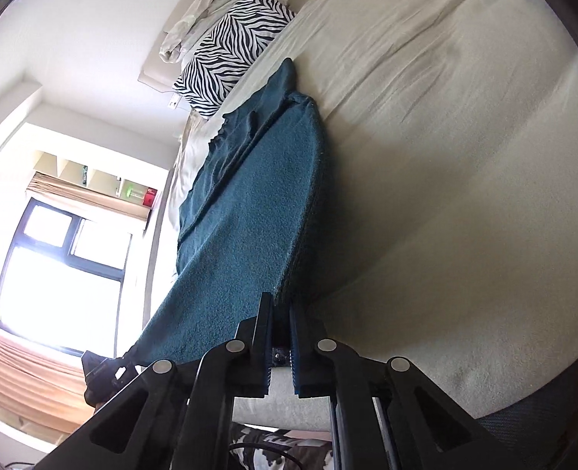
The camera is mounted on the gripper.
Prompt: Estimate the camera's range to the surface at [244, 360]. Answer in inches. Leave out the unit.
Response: 2.9

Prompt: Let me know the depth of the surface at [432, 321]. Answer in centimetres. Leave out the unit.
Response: 10.7

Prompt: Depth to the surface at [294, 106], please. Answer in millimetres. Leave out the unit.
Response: 292

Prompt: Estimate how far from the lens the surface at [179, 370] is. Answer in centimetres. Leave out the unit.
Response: 6.7

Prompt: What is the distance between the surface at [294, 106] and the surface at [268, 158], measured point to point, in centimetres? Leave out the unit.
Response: 8.5

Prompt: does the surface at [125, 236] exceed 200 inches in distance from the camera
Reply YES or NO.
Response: NO

